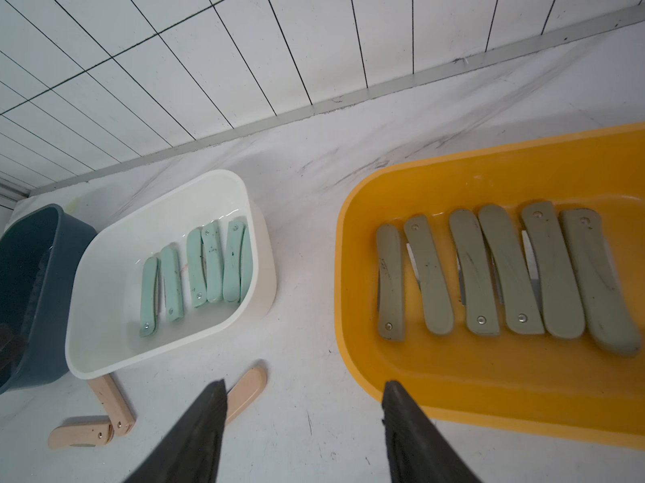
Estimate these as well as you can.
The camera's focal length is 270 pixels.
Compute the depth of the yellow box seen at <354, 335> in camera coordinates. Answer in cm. 21.0 cm
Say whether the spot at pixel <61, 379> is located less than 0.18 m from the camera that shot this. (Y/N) N
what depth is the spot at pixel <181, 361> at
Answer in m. 0.296 m
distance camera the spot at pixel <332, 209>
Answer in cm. 30.2 cm
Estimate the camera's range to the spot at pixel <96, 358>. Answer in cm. 29.1 cm
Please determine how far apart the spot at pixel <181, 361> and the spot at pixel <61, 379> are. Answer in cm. 20.7 cm
